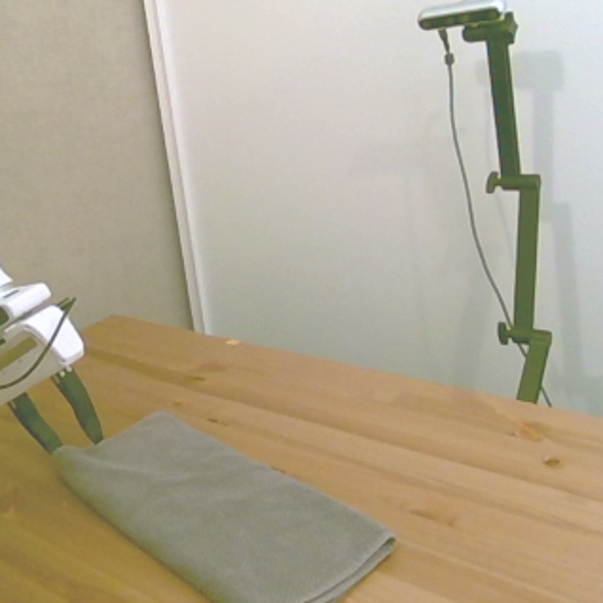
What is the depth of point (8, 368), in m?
0.931
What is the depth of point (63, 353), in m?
0.864
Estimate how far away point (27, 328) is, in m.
0.875
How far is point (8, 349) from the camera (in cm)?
92.1
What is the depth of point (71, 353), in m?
0.870
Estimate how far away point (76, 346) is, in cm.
87.9
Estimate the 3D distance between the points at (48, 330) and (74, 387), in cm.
8.5
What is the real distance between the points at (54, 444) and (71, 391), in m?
0.111
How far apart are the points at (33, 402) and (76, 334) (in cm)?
14.7
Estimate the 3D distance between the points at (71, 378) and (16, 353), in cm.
7.7
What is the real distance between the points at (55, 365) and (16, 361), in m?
0.070
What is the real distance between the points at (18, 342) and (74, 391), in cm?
9.1
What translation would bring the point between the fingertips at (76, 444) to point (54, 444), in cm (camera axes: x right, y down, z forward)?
-3.4, 0.6, 2.3
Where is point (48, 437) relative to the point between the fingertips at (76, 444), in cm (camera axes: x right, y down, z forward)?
-4.1, -0.3, 2.2
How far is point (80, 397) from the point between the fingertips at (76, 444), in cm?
7.6
